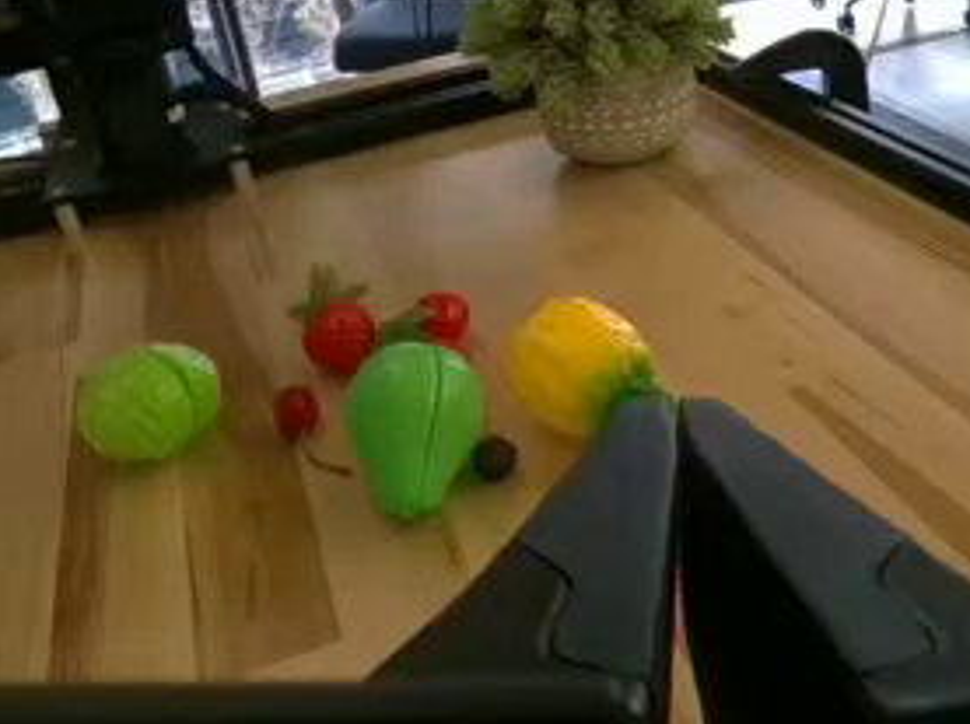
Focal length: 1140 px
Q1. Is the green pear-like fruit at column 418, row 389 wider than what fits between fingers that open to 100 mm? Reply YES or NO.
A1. NO

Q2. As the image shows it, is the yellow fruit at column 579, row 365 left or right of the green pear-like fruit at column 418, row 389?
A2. right

